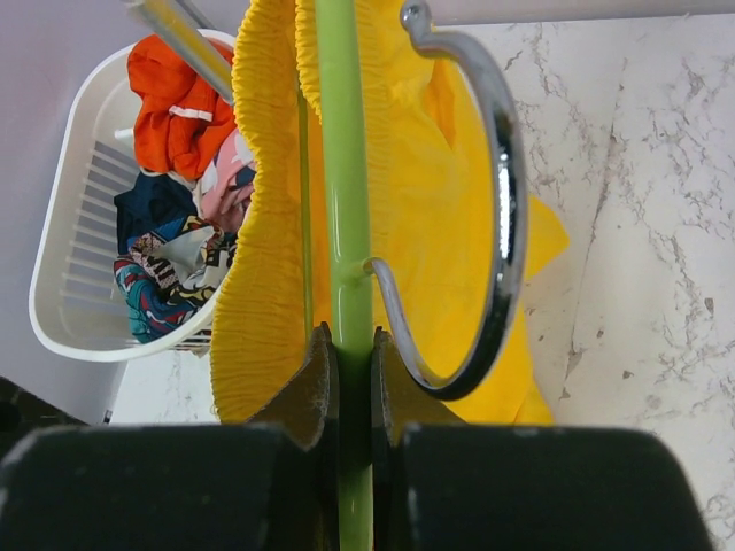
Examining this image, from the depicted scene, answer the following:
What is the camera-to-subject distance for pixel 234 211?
21.09 inches

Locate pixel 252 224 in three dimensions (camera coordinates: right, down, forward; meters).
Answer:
(-0.045, -0.021, 0.180)

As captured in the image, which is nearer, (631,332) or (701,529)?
(701,529)

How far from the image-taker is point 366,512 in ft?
0.389

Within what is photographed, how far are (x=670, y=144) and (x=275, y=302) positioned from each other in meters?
0.479

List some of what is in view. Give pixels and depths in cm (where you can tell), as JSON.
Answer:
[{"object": "gathered waistband", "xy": [258, 288], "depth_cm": 18.6}, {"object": "light green hanger", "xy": [346, 172]}]

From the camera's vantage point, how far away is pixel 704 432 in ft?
1.320

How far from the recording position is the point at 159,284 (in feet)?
1.556

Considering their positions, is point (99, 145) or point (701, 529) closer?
point (701, 529)

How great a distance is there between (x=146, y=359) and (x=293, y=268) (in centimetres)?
57.2

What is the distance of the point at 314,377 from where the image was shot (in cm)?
10.1

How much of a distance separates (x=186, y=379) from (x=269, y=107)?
0.539 metres

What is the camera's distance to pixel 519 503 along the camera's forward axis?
1.23 inches

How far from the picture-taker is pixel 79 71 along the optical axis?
60.6cm

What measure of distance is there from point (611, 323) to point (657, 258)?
0.079 metres

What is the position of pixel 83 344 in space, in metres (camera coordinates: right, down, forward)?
(-0.327, 0.079, 0.516)

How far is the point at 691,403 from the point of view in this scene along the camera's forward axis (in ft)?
1.347

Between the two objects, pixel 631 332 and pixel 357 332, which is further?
pixel 631 332
